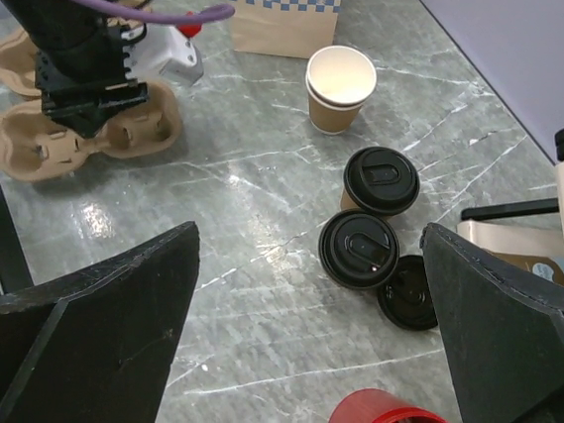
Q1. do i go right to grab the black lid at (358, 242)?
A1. yes

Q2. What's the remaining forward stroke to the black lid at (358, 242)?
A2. 13.8 cm

